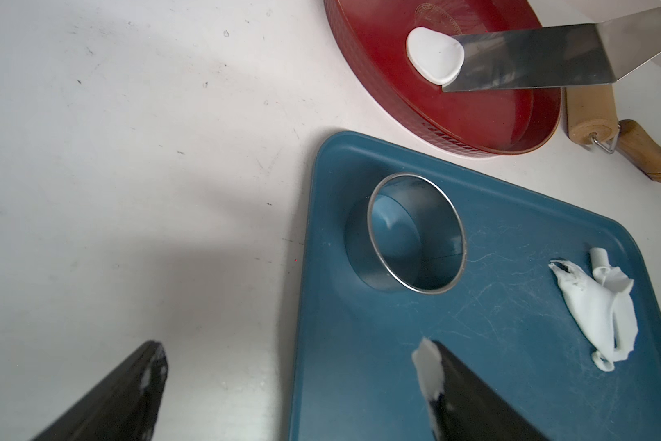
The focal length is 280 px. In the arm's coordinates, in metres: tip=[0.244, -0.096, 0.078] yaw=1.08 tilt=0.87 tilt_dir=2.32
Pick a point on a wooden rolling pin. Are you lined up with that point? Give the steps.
Wooden rolling pin: at (591, 117)
Spot straight below the gripper: (251, 330)
Offset right in the picture ≈ 0.378 m
Offset up in the picture ≈ 0.196 m
Picture right, in the arm's axes = (cos(yaw), sin(yaw)) = (cos(1.08), sin(1.08)) = (0.471, 0.882)
Picture up, in the arm's axes = (-sin(yaw), cos(yaw)) = (-0.882, 0.471)
Move = offset right × picture right + offset up × picture up = 0.378 × (0.471, 0.882) + 0.196 × (-0.882, 0.471) = (0.005, 0.426) m
Goal = tip + move = (0.244, -0.096) + (0.005, 0.426) = (0.249, 0.330) m
Length of the move = √(0.005² + 0.426²) = 0.426 m
Lined up (within 0.02 m)? 0.426 ≥ 0.02, so no
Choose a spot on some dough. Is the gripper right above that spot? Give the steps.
Dough: at (596, 309)
Spot straight below the gripper: (251, 330)
Offset right in the picture ≈ 0.288 m
Offset up in the picture ≈ 0.006 m
Picture right, in the arm's axes = (cos(yaw), sin(yaw)) = (cos(1.08), sin(1.08)) = (0.471, 0.882)
Picture up, in the arm's axes = (-sin(yaw), cos(yaw)) = (-0.882, 0.471)
Move = offset right × picture right + offset up × picture up = 0.288 × (0.471, 0.882) + 0.006 × (-0.882, 0.471) = (0.130, 0.257) m
Goal = tip + move = (0.244, -0.096) + (0.130, 0.257) = (0.374, 0.161) m
Length of the move = √(0.130² + 0.257²) = 0.288 m
Lined up (within 0.02 m)? 0.288 ≥ 0.02, so no
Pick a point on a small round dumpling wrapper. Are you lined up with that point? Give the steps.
Small round dumpling wrapper: at (434, 56)
Spot straight below the gripper: (251, 330)
Offset right in the picture ≈ 0.178 m
Offset up in the picture ≈ 0.234 m
Picture right, in the arm's axes = (cos(yaw), sin(yaw)) = (cos(1.08), sin(1.08)) = (0.471, 0.882)
Picture up, in the arm's axes = (-sin(yaw), cos(yaw)) = (-0.882, 0.471)
Move = offset right × picture right + offset up × picture up = 0.178 × (0.471, 0.882) + 0.234 × (-0.882, 0.471) = (-0.123, 0.267) m
Goal = tip + move = (0.244, -0.096) + (-0.123, 0.267) = (0.121, 0.171) m
Length of the move = √((-0.123)² + 0.267²) = 0.294 m
Lined up (within 0.02 m)? 0.294 ≥ 0.02, so no
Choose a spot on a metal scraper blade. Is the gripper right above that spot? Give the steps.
Metal scraper blade: at (524, 61)
Spot straight below the gripper: (251, 330)
Offset right in the picture ≈ 0.245 m
Offset up in the picture ≈ 0.216 m
Picture right, in the arm's axes = (cos(yaw), sin(yaw)) = (cos(1.08), sin(1.08)) = (0.471, 0.882)
Picture up, in the arm's axes = (-sin(yaw), cos(yaw)) = (-0.882, 0.471)
Move = offset right × picture right + offset up × picture up = 0.245 × (0.471, 0.882) + 0.216 × (-0.882, 0.471) = (-0.075, 0.318) m
Goal = tip + move = (0.244, -0.096) + (-0.075, 0.318) = (0.169, 0.222) m
Length of the move = √((-0.075)² + 0.318²) = 0.327 m
Lined up (within 0.02 m)? 0.327 ≥ 0.02, so no
